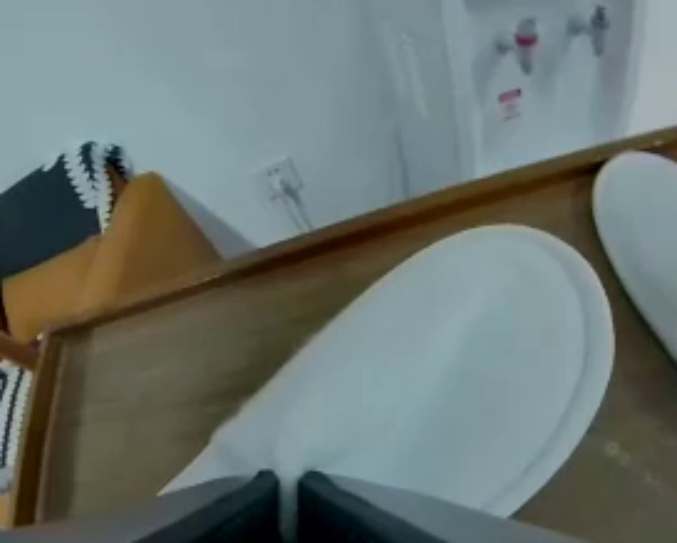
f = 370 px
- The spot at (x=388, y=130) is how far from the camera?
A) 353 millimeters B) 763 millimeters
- B
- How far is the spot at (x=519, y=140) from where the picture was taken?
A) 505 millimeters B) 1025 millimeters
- A
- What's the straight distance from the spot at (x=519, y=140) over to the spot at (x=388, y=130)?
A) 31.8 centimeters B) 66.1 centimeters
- A
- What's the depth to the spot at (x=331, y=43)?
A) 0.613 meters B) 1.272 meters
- A
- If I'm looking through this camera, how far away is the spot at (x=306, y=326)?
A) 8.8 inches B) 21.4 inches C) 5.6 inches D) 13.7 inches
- A
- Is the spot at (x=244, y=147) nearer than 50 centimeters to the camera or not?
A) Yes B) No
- B
